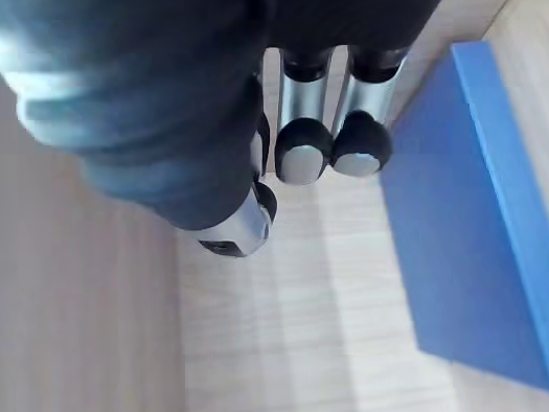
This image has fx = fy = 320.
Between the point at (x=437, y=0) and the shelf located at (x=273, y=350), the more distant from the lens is the shelf located at (x=273, y=350).
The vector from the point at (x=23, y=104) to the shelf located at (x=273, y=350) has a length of 0.41m.
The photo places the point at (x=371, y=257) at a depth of 0.47m.
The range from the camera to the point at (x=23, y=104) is 0.05m.
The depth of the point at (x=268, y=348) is 0.40m.
